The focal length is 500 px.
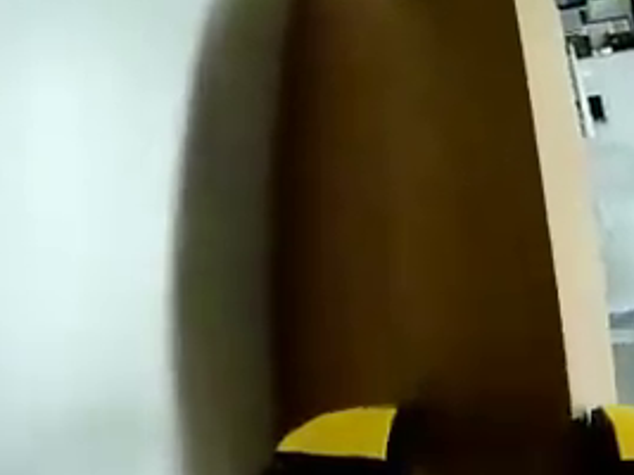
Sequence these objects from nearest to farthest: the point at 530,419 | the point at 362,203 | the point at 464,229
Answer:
the point at 530,419, the point at 464,229, the point at 362,203

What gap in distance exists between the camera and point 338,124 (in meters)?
0.153

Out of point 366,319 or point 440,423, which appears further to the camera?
point 366,319

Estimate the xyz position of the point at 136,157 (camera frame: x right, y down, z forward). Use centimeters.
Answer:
(-5.1, -2.0, 13.1)

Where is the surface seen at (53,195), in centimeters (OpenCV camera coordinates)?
(-6.5, -0.8, 10.9)

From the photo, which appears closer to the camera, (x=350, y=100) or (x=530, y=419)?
(x=530, y=419)

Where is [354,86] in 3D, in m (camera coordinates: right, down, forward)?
(0.011, -0.047, 0.151)

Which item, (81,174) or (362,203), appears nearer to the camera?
(81,174)

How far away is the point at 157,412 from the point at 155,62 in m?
0.096

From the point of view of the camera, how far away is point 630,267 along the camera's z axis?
3.442 ft

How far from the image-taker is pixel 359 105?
0.148m

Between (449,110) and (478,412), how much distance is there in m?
0.077

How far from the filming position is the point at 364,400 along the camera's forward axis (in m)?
0.127

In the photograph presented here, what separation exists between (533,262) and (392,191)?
0.143 ft

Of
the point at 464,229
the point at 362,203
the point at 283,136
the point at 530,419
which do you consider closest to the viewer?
the point at 530,419

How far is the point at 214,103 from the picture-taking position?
0.159 meters

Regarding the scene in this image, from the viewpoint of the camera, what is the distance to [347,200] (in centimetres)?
14.3

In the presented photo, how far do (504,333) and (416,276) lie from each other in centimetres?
2.7

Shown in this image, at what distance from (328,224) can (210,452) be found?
0.076 m

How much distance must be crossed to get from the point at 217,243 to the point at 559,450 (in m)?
0.111

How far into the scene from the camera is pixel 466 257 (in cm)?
11.4

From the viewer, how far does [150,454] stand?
11.9 cm

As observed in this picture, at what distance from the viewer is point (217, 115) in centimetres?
16.0
